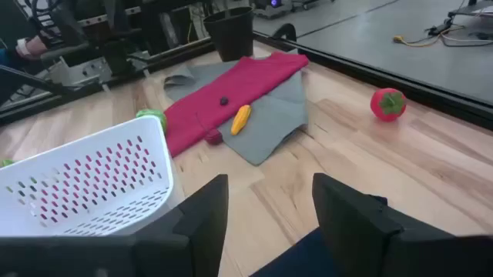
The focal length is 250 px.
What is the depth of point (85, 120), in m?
0.51
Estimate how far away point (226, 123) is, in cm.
38.2
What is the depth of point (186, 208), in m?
0.07
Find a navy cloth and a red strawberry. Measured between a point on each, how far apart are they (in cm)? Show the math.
Navy cloth: at (305, 261), depth: about 19.0 cm
Red strawberry: at (387, 104), depth: about 29.4 cm
Difference across the image: about 18.2 cm
Depth difference = 29.4 - 19.0 = 10.4 cm
Total distance = sqrt(difference across the image^2 + depth difference^2) = sqrt(18.2^2 + 10.4^2) = 21.0 cm
